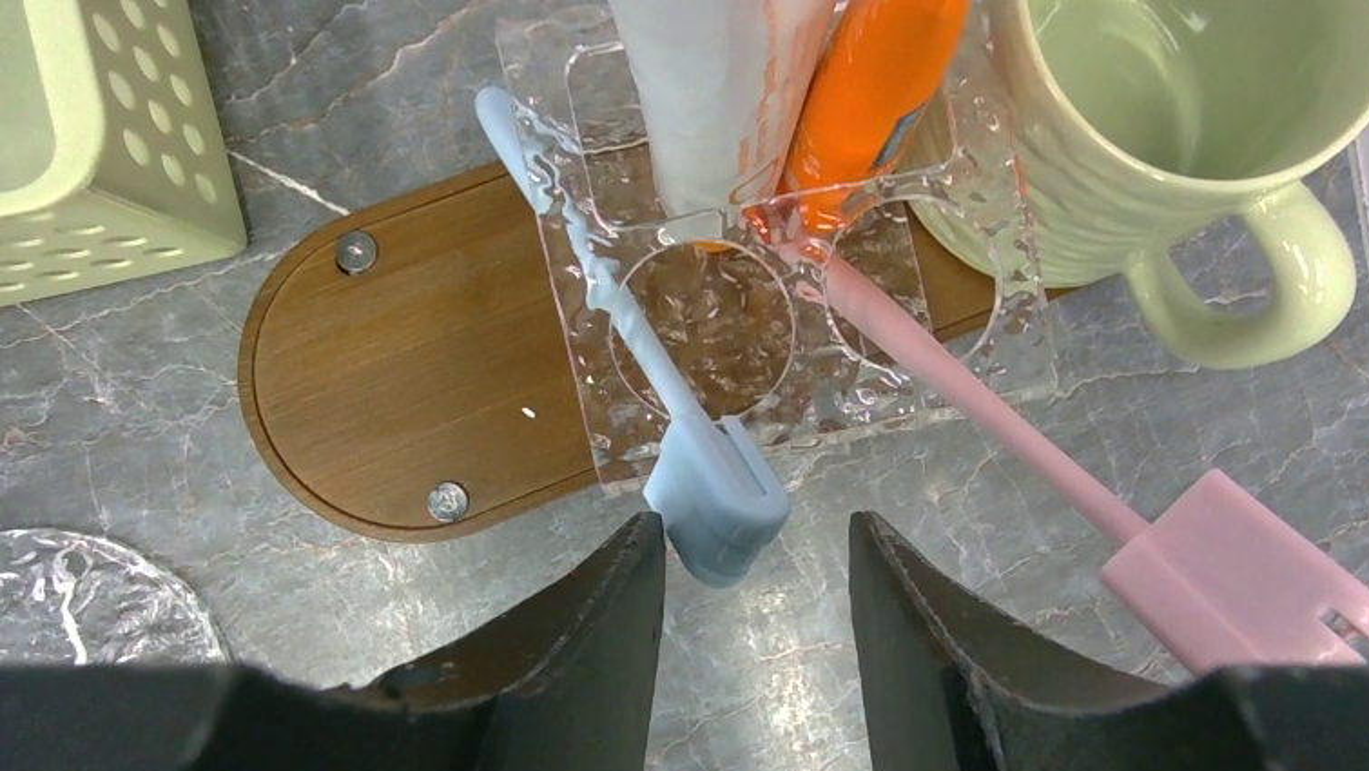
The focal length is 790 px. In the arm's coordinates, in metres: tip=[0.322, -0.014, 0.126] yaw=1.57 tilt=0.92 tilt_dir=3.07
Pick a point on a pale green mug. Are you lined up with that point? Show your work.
Pale green mug: pixel (1188, 98)
Where the gripper would land, going straight down: (756, 525)
Gap right in the image ≈ 0.138 m
Gap up in the image ≈ 0.122 m
Image right, in the arm's axes = (cos(yaw), sin(yaw)) = (cos(1.57), sin(1.57)) = (0.001, 1.000)
Image up, in the arm's axes = (-sin(yaw), cos(yaw)) = (-1.000, 0.001)
Move = gap right × image right + gap up × image up = 0.138 × (0.001, 1.000) + 0.122 × (-1.000, 0.001) = (-0.122, 0.138) m
Target = tip + move = (0.322, -0.014) + (-0.122, 0.138) = (0.200, 0.124) m
Distance to move = √((-0.122)² + 0.138²) = 0.184 m
Lined up (within 0.02 m)? 0.184 ≥ 0.02, so no
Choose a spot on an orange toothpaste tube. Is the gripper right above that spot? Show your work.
Orange toothpaste tube: pixel (883, 64)
Where the gripper would land, going straight down: (756, 525)
Gap right in the image ≈ 0.019 m
Gap up in the image ≈ 0.079 m
Image right, in the arm's axes = (cos(yaw), sin(yaw)) = (cos(1.57), sin(1.57)) = (0.001, 1.000)
Image up, in the arm's axes = (-sin(yaw), cos(yaw)) = (-1.000, 0.001)
Move = gap right × image right + gap up × image up = 0.019 × (0.001, 1.000) + 0.079 × (-1.000, 0.001) = (-0.079, 0.019) m
Target = tip + move = (0.322, -0.014) + (-0.079, 0.019) = (0.243, 0.005) m
Distance to move = √((-0.079)² + 0.019²) = 0.081 m
Lined up (within 0.02 m)? 0.081 ≥ 0.02, so no
